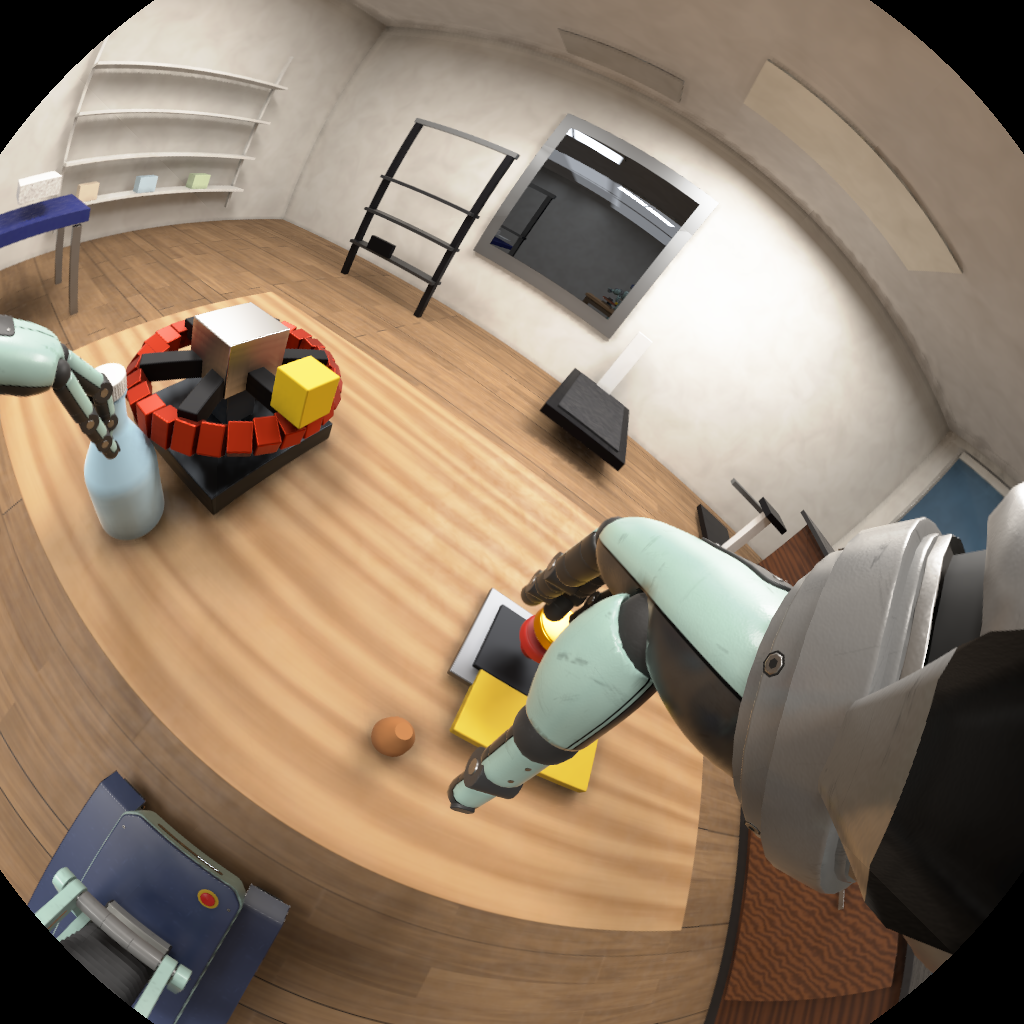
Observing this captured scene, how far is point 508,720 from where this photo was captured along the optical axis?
0.366m

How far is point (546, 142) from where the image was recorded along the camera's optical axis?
7.812ft

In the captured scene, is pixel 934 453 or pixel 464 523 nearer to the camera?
pixel 464 523

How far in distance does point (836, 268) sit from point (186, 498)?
4653 mm

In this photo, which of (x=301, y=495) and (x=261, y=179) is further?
(x=261, y=179)

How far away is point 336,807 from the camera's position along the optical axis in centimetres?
23.5

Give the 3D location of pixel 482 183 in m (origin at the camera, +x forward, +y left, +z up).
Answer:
(2.816, 0.302, 3.364)

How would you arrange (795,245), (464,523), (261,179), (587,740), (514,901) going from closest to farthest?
(587,740), (514,901), (464,523), (795,245), (261,179)

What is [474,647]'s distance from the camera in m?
0.415

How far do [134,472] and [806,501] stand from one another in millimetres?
5052

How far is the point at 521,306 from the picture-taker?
3.481 meters

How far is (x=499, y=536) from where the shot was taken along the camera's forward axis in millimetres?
583

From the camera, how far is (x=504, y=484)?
67.9 centimetres

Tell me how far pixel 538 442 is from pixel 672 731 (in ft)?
7.482

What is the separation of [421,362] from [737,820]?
351.7 centimetres

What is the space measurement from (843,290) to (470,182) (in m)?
3.960

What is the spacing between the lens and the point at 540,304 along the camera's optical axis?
3416mm

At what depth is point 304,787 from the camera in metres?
0.233

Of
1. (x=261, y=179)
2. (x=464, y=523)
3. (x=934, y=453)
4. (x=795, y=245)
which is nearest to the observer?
(x=464, y=523)

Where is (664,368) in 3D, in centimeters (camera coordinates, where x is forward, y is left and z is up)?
(338.3, -153.1, 144.1)

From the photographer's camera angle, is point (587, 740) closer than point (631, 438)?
Yes

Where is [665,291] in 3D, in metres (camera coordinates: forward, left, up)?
(2.969, -1.468, 2.109)

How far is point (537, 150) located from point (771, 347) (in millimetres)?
3040
